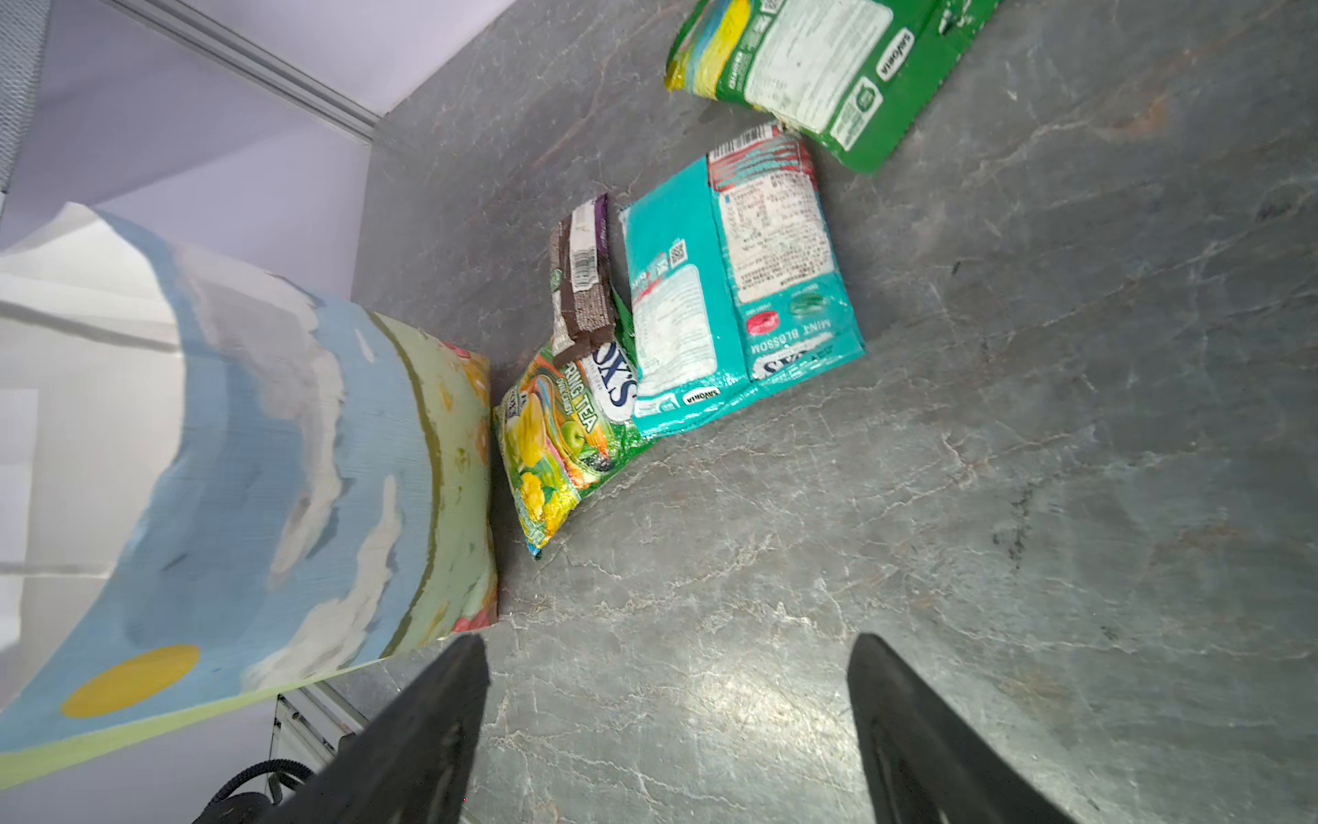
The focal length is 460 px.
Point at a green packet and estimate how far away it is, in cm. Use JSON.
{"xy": [844, 66], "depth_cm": 22.3}
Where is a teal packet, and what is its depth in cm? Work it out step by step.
Location: (743, 313)
Opposite edges: (687, 168), (754, 401)
Size in the image = √((754 − 687)² + (401 − 168)²) = 242 px
True size ≈ 13.2 cm
Distance from the camera = focal length × true size / size in the image = 460 × 13.2 / 242 = 25.1 cm
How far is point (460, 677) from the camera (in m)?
0.09
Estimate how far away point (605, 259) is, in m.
0.33
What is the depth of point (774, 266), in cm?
23.4
